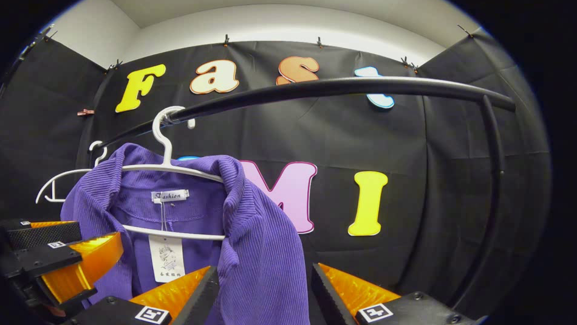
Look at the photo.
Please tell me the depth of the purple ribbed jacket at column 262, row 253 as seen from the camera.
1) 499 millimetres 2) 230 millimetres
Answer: 2
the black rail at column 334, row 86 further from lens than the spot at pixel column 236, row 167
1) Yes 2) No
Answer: 2
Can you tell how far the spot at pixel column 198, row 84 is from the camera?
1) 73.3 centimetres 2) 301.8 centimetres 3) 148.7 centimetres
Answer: 1
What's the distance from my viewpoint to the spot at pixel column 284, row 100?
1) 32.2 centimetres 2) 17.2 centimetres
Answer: 2
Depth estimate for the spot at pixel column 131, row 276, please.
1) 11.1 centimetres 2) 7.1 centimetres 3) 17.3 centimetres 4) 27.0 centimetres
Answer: 3
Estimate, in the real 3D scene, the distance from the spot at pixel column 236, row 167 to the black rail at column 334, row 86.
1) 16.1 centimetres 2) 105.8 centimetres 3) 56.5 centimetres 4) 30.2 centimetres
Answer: 1
